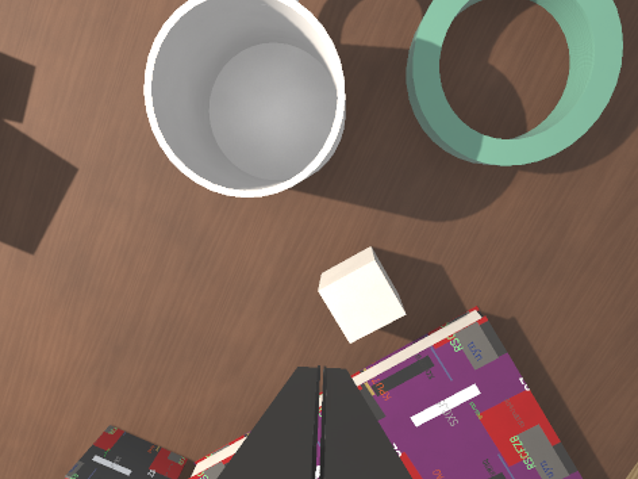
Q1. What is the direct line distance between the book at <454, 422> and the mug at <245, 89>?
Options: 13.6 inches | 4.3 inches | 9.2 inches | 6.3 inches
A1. 9.2 inches

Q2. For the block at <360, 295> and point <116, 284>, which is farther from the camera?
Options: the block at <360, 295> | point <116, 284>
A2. point <116, 284>

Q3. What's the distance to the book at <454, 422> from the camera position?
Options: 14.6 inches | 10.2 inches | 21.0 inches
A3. 10.2 inches

